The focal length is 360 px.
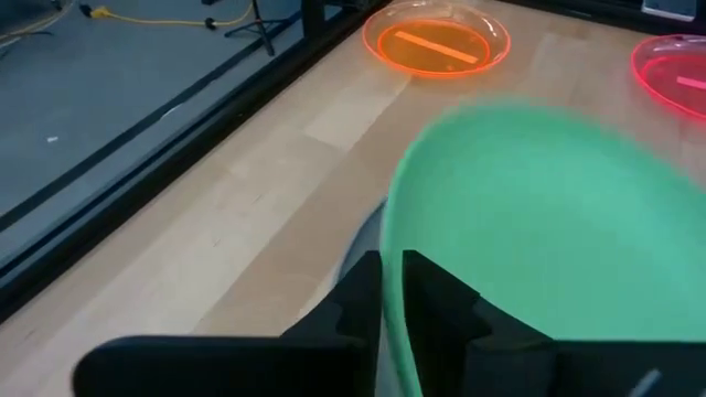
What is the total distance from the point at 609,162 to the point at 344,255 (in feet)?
0.496

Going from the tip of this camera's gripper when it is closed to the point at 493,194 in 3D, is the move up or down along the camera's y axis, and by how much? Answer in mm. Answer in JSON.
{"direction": "up", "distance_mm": 22}

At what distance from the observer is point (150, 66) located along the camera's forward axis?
1.946 meters

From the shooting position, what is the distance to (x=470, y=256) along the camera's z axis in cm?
14.8

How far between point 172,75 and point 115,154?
23.30 inches

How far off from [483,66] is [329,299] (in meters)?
0.355

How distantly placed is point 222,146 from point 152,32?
2419 mm

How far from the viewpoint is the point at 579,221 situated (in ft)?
0.530

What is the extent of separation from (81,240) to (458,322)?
0.845ft

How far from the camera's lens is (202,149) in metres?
0.288

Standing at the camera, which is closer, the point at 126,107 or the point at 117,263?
the point at 117,263

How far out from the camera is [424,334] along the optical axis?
8.0 cm

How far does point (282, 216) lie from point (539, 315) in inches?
6.68

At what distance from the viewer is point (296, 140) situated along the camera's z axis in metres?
0.301

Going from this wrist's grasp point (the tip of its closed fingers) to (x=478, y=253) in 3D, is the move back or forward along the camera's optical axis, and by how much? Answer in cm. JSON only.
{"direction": "forward", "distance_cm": 4.1}

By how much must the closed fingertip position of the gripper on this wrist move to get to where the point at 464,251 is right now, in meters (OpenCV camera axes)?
(0.035, 0.002, 0.038)

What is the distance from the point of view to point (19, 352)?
0.644 ft

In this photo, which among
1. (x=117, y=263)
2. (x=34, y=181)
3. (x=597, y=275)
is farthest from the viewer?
(x=34, y=181)

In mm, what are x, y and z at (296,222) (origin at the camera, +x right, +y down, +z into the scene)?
(-42, 14, 250)

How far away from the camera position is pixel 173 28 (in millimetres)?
2218

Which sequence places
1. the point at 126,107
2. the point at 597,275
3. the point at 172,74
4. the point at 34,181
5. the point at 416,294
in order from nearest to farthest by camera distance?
the point at 416,294 < the point at 597,275 < the point at 34,181 < the point at 126,107 < the point at 172,74

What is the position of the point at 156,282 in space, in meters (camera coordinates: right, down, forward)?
(-0.125, 0.051, 0.222)

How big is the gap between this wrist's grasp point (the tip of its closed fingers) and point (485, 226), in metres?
0.066

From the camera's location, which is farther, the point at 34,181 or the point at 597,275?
the point at 34,181

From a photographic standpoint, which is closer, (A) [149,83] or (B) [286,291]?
(B) [286,291]

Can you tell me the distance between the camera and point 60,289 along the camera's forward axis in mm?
219

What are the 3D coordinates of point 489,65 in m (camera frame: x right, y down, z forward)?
(0.135, -0.139, 0.361)
